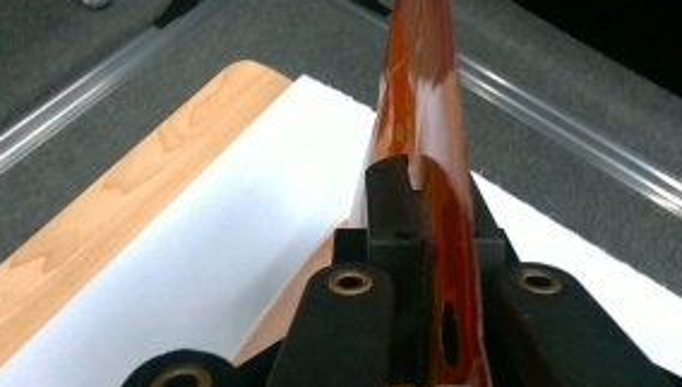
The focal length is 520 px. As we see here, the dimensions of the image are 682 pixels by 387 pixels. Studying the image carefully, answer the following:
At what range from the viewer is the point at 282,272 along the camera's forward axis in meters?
0.355

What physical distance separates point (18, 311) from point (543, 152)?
106.3cm

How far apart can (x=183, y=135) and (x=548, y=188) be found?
0.903 meters

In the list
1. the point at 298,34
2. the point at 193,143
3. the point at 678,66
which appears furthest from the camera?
the point at 298,34

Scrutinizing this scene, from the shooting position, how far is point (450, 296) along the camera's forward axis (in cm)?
8.0

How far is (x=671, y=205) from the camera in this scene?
109.5 cm

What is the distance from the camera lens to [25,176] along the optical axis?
3.549 ft

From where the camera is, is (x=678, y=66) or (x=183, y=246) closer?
(x=183, y=246)

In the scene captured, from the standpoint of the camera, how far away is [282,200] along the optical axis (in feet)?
1.244

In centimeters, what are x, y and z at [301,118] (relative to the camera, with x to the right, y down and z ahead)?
(-3.1, -5.9, 41.3)

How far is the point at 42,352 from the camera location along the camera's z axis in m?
0.325

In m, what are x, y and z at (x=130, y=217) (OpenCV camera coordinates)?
(-0.154, 0.017, 0.390)

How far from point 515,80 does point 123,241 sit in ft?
3.592

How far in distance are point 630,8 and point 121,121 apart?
3.596ft

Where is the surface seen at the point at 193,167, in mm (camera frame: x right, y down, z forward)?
(-114, -21, 411)

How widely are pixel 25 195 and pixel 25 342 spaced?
835 mm

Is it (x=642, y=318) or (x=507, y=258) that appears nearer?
(x=507, y=258)

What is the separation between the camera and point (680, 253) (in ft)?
3.445

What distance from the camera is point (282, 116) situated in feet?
1.354

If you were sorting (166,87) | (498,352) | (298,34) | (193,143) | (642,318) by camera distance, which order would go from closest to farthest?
(498,352) < (642,318) < (193,143) < (166,87) < (298,34)

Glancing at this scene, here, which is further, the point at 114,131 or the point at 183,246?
the point at 114,131

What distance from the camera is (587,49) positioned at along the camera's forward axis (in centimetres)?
130.9

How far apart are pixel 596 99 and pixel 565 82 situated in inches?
3.31
